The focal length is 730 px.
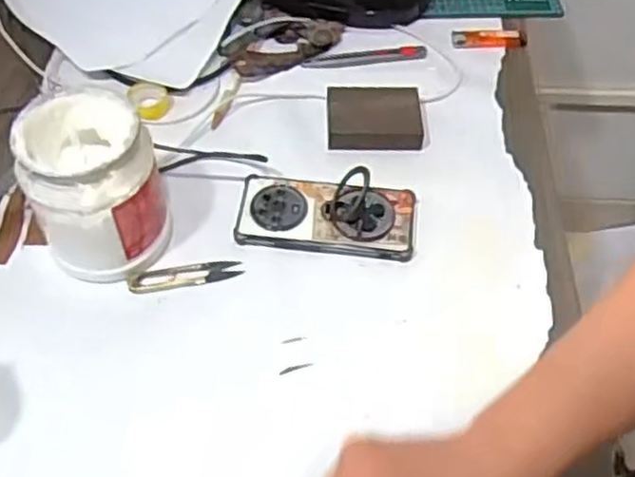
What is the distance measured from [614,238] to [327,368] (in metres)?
1.312

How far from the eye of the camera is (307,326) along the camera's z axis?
2.153 ft

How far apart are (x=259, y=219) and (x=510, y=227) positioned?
0.251m

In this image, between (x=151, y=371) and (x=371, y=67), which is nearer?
(x=151, y=371)

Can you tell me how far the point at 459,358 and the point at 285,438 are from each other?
166mm

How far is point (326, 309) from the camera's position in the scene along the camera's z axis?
2.187ft

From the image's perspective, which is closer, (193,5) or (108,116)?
(108,116)

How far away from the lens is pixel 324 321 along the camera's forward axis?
2.159 ft

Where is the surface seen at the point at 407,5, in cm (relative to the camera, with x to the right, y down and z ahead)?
(11.8, -30.7, 95.4)

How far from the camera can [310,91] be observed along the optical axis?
86.1cm

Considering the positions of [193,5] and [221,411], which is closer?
[221,411]

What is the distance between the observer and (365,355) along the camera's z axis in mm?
643

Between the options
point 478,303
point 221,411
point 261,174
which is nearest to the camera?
point 221,411

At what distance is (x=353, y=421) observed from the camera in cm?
61.4

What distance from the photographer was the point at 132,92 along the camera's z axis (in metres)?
0.849

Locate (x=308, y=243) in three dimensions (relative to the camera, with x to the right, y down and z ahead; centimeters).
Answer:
(-0.9, 0.5, 70.3)

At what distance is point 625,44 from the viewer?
4.512 ft

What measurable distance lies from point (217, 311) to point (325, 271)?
0.110m

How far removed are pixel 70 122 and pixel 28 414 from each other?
0.836ft

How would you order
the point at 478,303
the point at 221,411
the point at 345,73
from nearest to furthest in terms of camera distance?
the point at 221,411 < the point at 478,303 < the point at 345,73

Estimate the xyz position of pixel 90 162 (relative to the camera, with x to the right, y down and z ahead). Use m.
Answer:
(-0.206, -0.069, 0.656)

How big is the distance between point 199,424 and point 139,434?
0.164ft

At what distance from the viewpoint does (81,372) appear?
0.621 meters
